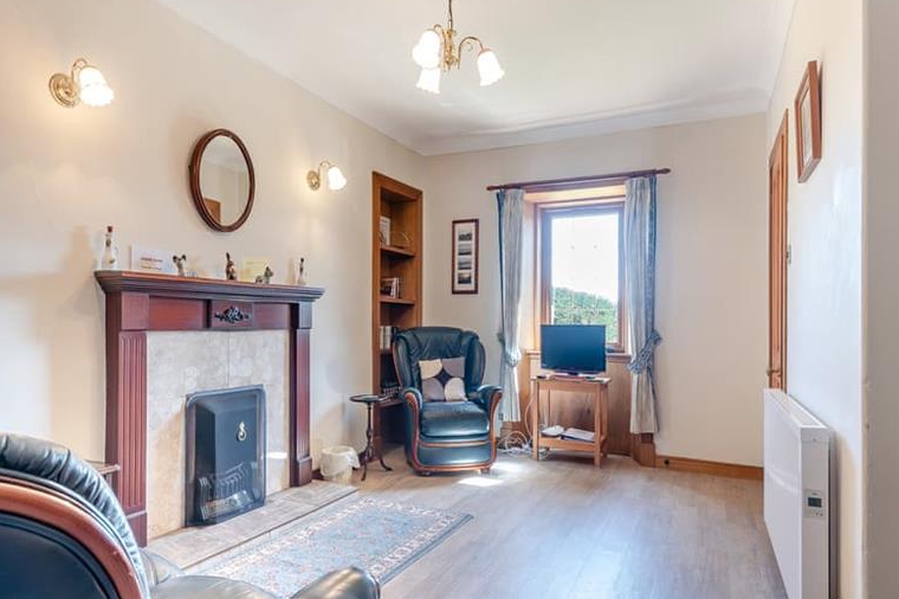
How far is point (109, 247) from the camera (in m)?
2.568
